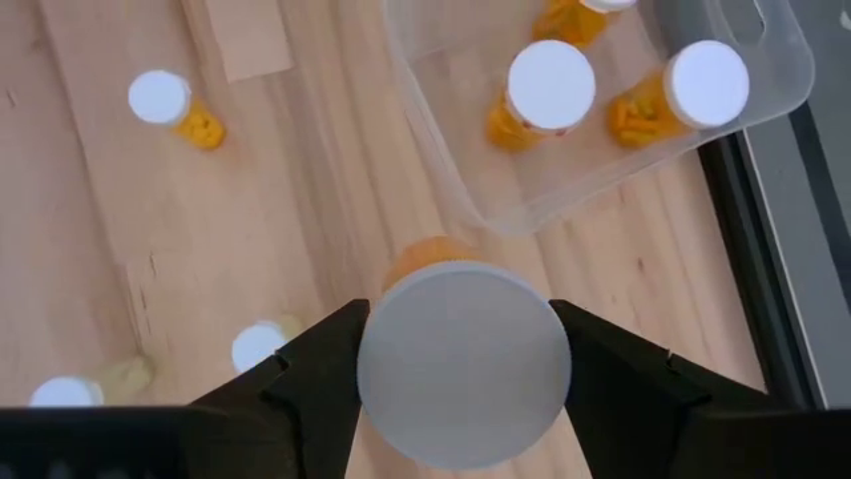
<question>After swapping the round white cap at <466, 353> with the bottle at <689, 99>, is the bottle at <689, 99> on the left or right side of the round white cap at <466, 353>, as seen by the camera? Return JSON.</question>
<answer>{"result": "left"}</answer>
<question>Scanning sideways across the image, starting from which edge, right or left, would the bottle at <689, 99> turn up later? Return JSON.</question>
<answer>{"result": "left"}</answer>
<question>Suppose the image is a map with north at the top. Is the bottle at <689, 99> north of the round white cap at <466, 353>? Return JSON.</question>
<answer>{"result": "yes"}</answer>
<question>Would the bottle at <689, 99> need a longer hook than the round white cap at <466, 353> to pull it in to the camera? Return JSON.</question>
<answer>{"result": "yes"}</answer>
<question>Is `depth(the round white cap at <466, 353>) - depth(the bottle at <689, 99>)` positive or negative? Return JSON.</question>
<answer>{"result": "negative"}</answer>
